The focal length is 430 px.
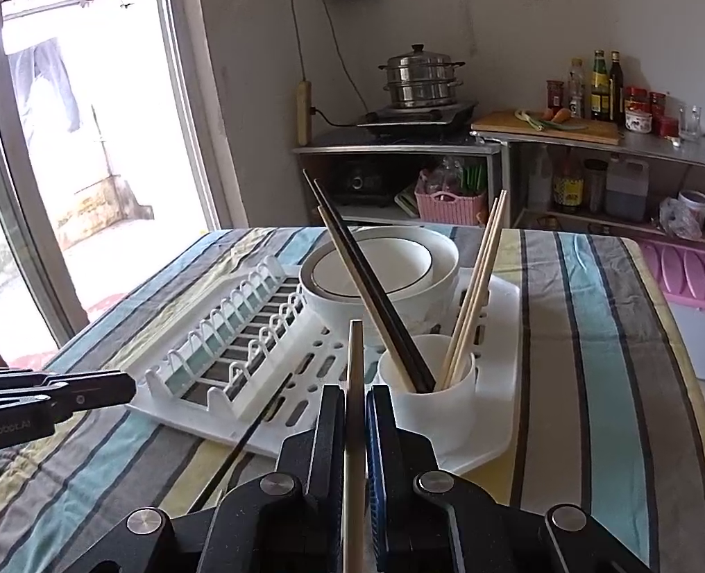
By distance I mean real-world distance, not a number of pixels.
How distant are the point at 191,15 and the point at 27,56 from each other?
68.18 inches

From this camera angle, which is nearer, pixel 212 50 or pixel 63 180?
pixel 212 50

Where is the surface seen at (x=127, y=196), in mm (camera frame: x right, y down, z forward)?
(-1954, -787, 3299)

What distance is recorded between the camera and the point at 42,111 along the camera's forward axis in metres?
1.958

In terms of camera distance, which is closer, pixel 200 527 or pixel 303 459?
pixel 200 527

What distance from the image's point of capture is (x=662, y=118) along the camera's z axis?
1.069 m

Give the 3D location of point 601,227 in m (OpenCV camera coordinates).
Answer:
(0.919, -0.221, 1.375)

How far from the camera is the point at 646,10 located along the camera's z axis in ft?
3.204

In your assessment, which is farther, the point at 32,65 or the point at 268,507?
the point at 32,65

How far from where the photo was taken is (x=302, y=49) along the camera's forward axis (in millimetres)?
1390

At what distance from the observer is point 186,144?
1274 millimetres

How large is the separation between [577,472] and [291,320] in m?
0.330

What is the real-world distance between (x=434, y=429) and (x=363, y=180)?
1.354m

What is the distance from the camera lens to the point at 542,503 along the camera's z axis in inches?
9.54

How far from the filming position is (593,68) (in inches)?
46.22

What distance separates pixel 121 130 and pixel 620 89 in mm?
3149

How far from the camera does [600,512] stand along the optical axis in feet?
0.730

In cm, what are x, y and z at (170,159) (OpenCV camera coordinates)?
(-62.5, -43.7, 133.3)

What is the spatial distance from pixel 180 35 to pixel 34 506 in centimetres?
129.3

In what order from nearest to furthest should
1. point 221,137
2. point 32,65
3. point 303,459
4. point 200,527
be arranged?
point 200,527, point 303,459, point 221,137, point 32,65

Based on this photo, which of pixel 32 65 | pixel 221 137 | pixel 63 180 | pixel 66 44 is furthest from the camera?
pixel 63 180

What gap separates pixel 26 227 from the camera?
85.3 cm

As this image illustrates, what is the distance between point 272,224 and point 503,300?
1169mm
